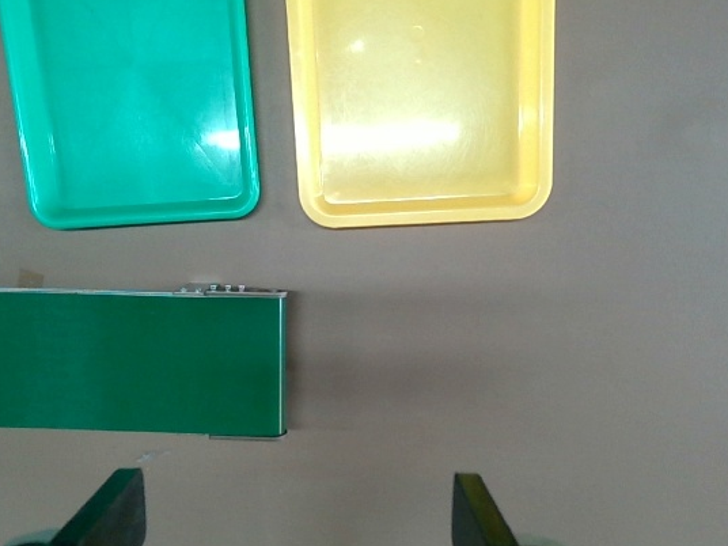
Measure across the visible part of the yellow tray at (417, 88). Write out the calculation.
Real span ≈ 26.8 cm
Opposite edges: (292, 97), (553, 97)
Span in pixels = 553 − 292 = 261 px
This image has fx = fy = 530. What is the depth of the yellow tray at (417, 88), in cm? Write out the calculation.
Depth = focal length × real span / span in pixels = 530 × 26.8 / 261 = 54.4 cm
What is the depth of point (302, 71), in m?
0.54
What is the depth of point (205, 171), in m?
0.58
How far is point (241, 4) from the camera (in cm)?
53.3
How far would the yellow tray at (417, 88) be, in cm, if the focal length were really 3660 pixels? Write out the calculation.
Depth = focal length × real span / span in pixels = 3660 × 26.8 / 261 = 375.8 cm
